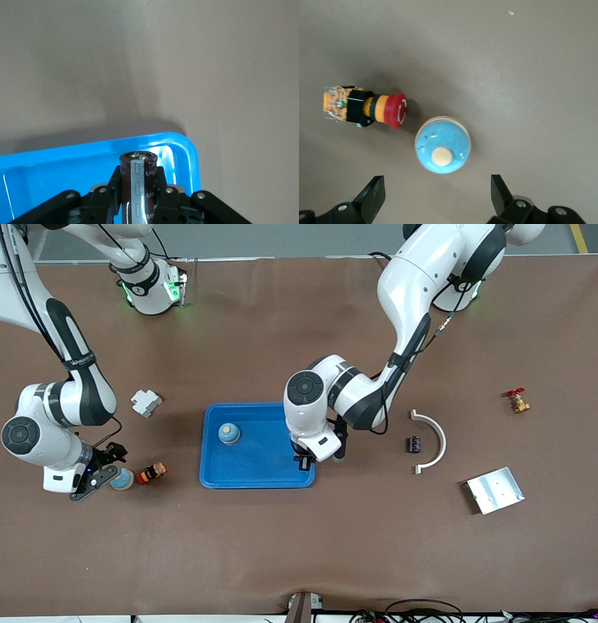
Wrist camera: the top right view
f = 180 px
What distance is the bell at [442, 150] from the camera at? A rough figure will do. 0.18 meters.
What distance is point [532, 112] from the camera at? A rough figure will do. 0.22 meters.
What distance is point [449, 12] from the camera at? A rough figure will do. 0.19 meters.
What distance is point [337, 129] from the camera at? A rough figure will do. 0.21 meters.
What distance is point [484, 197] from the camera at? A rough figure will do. 0.24 meters.
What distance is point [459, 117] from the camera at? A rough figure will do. 0.22 meters.
